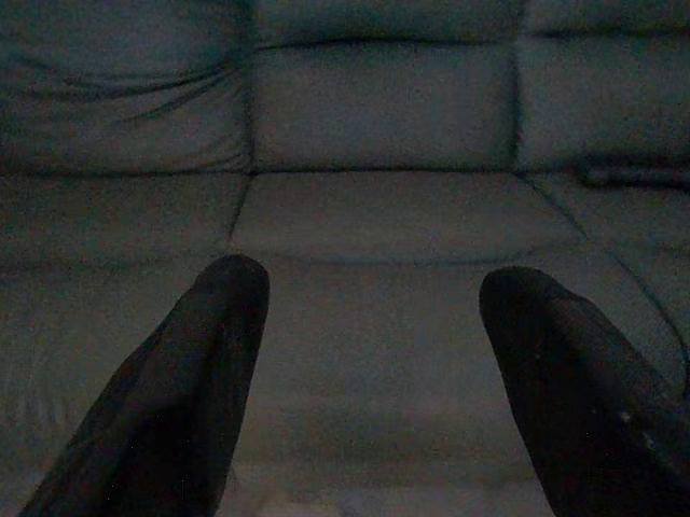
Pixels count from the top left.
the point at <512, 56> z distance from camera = 83.6 cm
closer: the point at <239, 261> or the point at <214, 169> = the point at <239, 261>
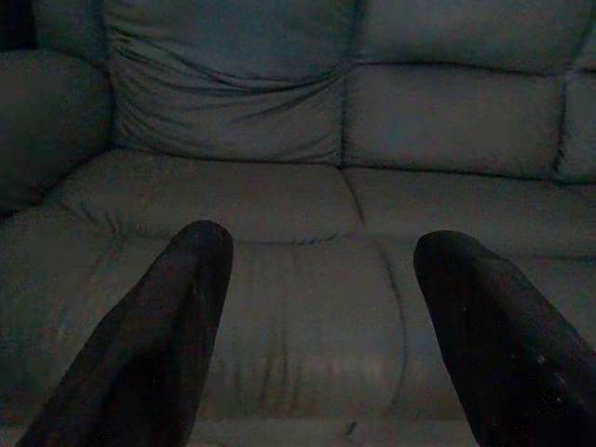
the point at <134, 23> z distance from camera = 70.3 cm
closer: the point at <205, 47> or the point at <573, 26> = the point at <205, 47>
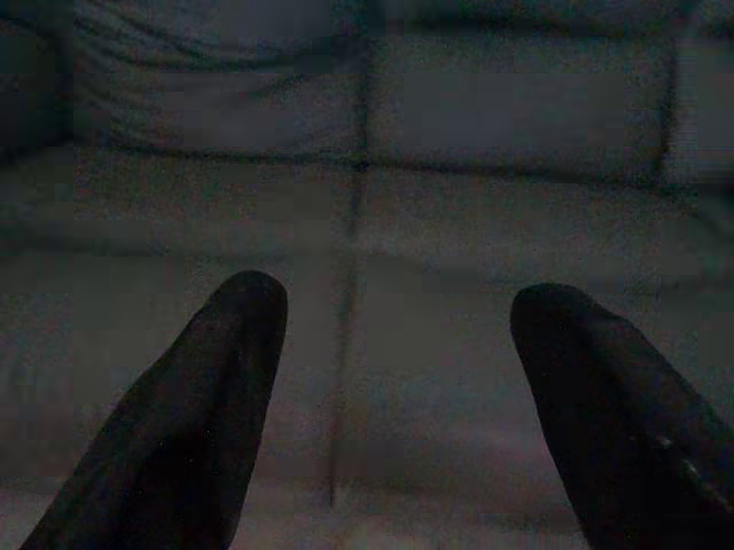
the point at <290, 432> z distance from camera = 41.0 cm
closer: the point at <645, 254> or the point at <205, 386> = the point at <205, 386>
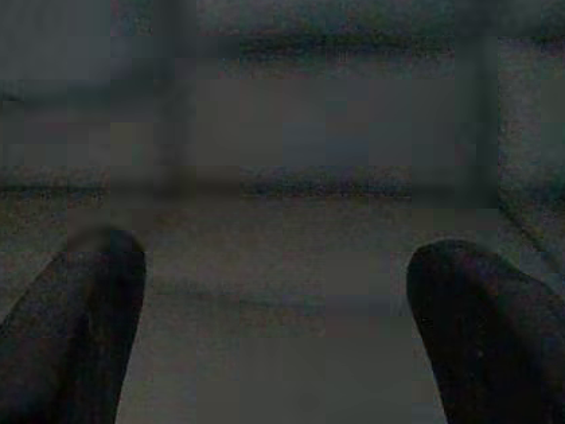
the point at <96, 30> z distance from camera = 83.8 cm
